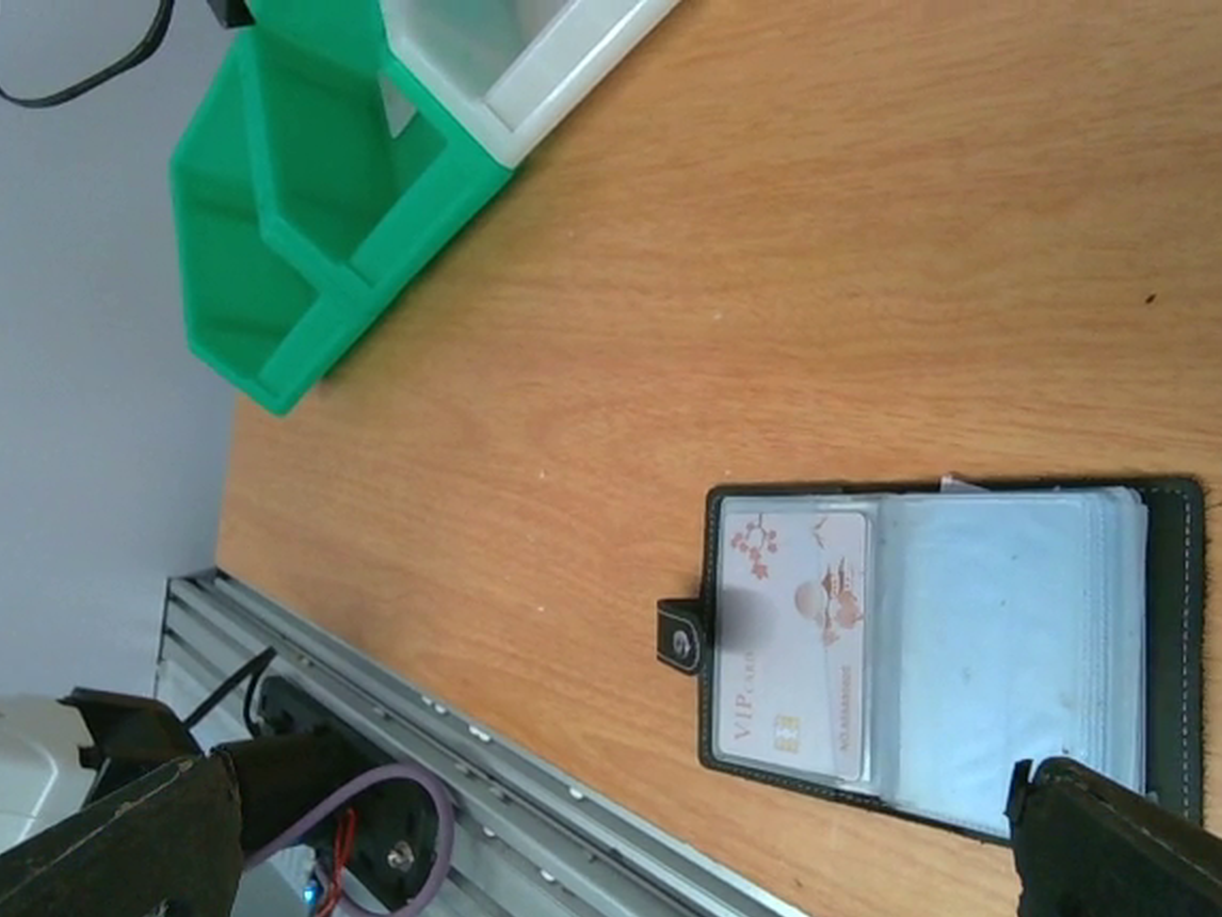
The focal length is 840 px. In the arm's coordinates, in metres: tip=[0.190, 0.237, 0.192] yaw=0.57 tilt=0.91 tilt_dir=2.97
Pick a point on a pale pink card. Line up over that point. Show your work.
Pale pink card: at (794, 640)
Where the gripper would land: (1078, 689)
Offset right in the image ≈ -0.088 m
Offset up in the image ≈ 0.010 m
Image right, in the arm's axes = (cos(yaw), sin(yaw)) = (cos(0.57), sin(0.57)) = (0.842, 0.540)
Image up, in the arm's axes = (-sin(yaw), cos(yaw)) = (-0.540, 0.842)
Move = offset right · image right + offset up · image up = -0.088 · (0.842, 0.540) + 0.010 · (-0.540, 0.842) = (-0.079, -0.039) m
New position = tip + move = (0.190, 0.237) + (-0.079, -0.039) = (0.111, 0.198) m
Length of the move = √((-0.079)² + (-0.039)²) = 0.088 m
Already lined up (within 0.02 m)? 0.088 ≥ 0.02, so no
